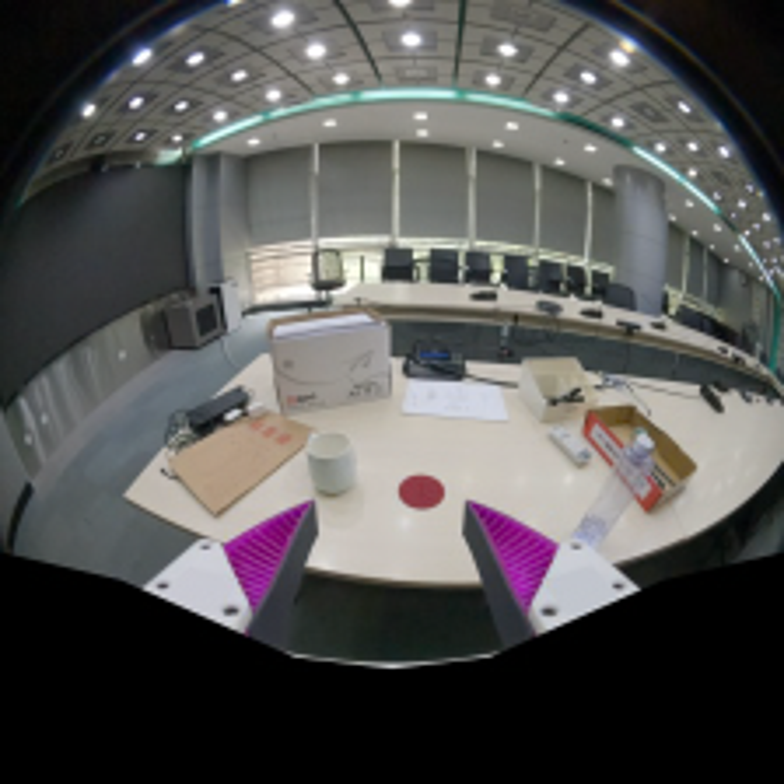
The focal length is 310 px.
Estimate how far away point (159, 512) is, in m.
0.459
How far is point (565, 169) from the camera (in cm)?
395.3
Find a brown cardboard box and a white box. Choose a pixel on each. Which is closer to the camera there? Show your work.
Brown cardboard box: pixel (600, 425), depth ≈ 64.7 cm
White box: pixel (337, 358), depth ≈ 77.9 cm
Depths: 64.7 < 77.9
Closer to the camera: brown cardboard box
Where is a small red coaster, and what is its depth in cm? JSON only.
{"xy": [414, 491], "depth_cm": 57.6}
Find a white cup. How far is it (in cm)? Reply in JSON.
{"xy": [330, 474], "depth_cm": 53.0}
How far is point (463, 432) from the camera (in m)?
0.751
